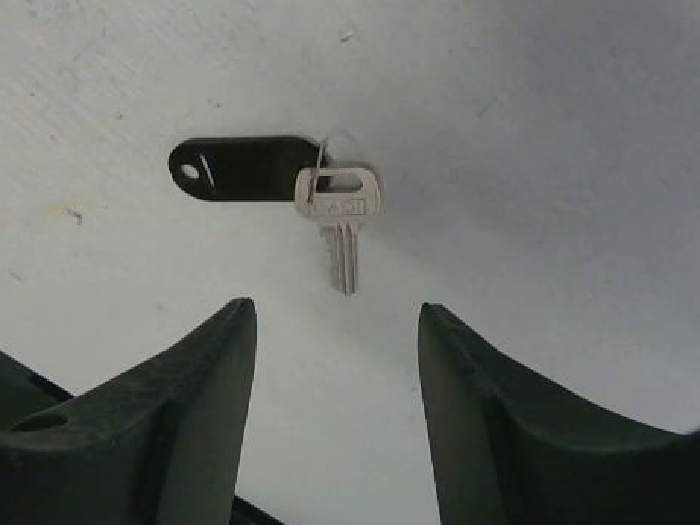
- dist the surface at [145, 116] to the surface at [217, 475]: 0.106 m
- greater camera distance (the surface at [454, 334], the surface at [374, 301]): The surface at [374, 301]
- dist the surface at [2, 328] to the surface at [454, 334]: 0.220 m
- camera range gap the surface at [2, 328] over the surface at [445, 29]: 0.118 m
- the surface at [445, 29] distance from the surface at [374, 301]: 0.096 m
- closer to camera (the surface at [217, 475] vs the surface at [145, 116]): The surface at [217, 475]
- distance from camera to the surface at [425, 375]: 0.133 m
